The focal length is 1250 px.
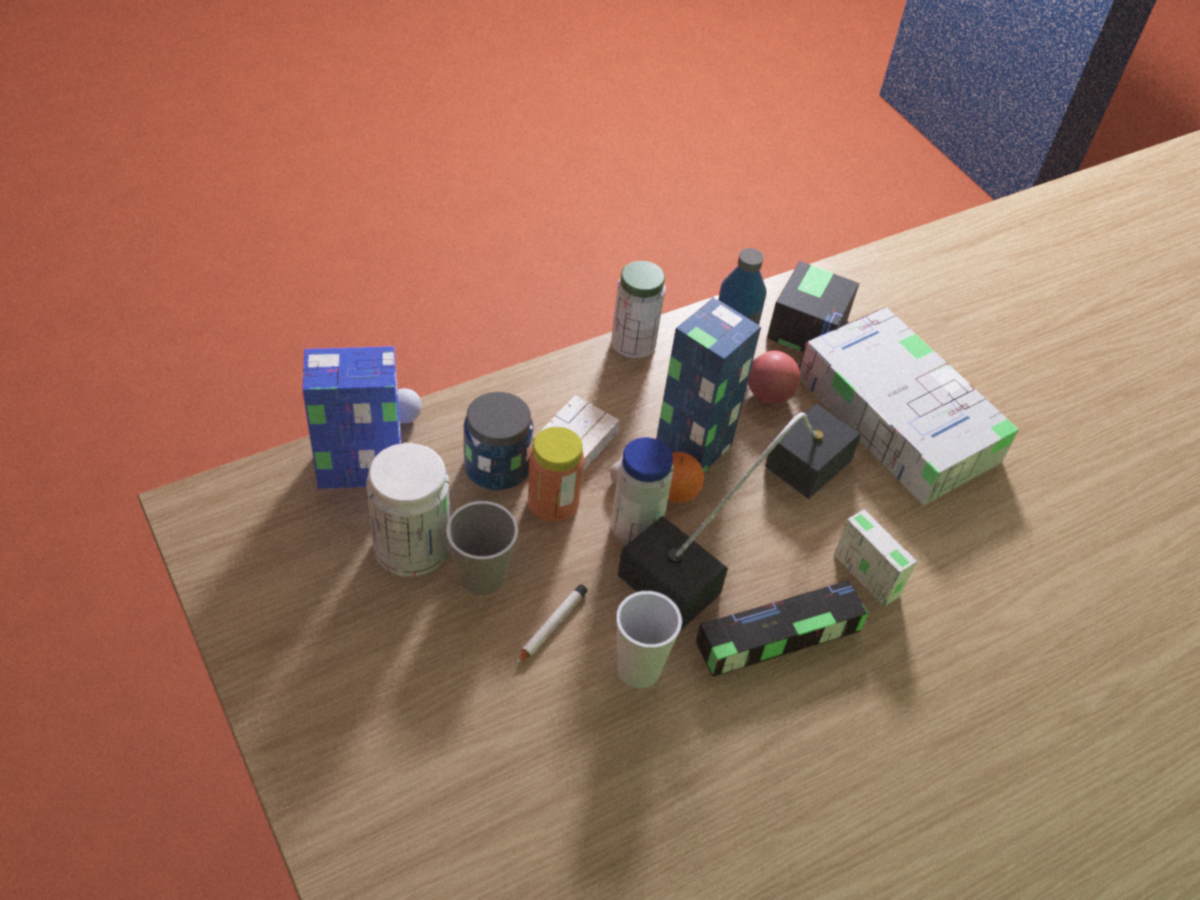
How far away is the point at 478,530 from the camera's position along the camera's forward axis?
1.389 meters

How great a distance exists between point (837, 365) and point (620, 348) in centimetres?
27.9

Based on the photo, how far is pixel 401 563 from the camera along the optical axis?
4.497 feet

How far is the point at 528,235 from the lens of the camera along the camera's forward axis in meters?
2.751

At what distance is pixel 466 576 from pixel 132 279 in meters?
1.541

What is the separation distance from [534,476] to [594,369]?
0.261 m

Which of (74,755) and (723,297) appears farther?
(74,755)

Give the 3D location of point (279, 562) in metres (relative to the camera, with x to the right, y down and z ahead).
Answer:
(-0.359, 0.126, 1.396)

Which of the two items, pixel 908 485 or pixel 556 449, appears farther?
pixel 908 485

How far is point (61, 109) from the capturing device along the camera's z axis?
2904 millimetres

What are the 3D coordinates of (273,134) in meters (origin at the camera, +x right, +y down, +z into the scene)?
(-0.761, -0.735, 2.906)

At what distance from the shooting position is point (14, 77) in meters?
2.967

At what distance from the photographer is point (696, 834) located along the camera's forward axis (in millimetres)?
1232

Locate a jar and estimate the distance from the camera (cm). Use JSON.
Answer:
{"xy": [555, 473], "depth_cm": 138.8}

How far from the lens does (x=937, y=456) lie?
4.878 ft

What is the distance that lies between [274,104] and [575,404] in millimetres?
1790

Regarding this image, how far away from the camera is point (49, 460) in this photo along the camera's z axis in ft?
7.417

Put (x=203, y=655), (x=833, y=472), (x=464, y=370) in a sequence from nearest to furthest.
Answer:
(x=203, y=655), (x=833, y=472), (x=464, y=370)
